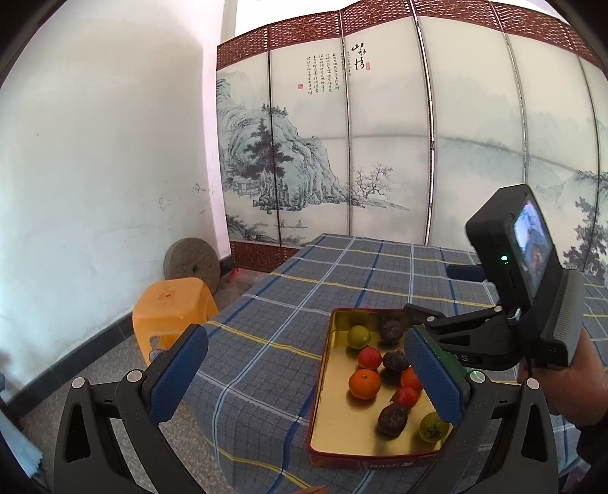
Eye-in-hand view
<question>Which is farther from the spot the photo was taken from, point (398, 345) or point (140, 211)?</question>
<answer>point (140, 211)</answer>
<question>Between point (303, 296) and point (398, 345), what's the distance?</question>
<answer>227 millimeters</answer>
<question>what is distance of point (235, 447) to the camera</question>
<answer>227 millimeters</answer>
